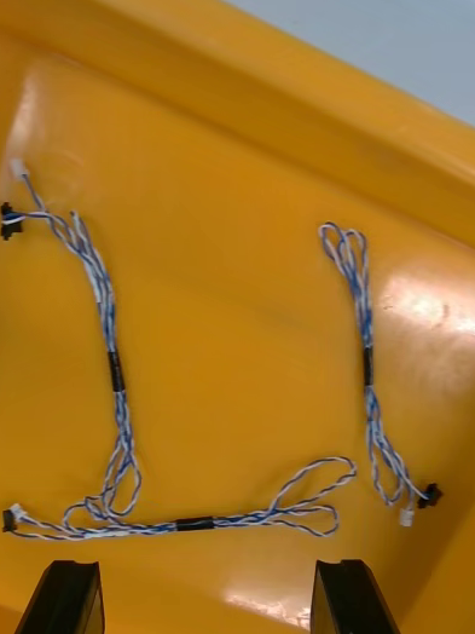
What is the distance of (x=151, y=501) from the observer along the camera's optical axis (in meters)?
0.235

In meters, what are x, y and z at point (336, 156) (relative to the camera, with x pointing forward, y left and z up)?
(0.186, -0.037, 0.060)

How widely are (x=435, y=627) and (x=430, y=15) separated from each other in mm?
291

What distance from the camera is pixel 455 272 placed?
230mm

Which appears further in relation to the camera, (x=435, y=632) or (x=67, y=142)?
(x=435, y=632)

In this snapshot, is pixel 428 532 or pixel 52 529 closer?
pixel 52 529

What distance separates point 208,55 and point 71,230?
0.100 metres

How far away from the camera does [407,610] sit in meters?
0.259

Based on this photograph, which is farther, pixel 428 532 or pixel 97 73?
pixel 428 532

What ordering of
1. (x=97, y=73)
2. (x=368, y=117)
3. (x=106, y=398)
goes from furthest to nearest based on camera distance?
(x=106, y=398) → (x=97, y=73) → (x=368, y=117)

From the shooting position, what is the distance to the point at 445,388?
239mm

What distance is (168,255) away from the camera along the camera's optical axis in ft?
0.710

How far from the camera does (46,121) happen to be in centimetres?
20.3

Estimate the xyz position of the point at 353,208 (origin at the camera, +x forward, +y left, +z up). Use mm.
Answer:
(221, -52, 48)

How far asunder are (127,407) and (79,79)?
0.146 meters

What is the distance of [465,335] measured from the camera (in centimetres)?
23.6

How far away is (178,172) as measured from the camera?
21.1 cm

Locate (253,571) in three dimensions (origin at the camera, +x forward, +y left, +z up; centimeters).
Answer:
(24.8, -0.9, -13.6)

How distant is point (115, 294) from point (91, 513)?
11.2 cm

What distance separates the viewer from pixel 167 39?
0.145 metres

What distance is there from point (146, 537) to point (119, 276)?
13.5 cm

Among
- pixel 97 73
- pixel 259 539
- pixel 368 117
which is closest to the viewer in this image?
pixel 368 117

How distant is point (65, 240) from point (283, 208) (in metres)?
0.098
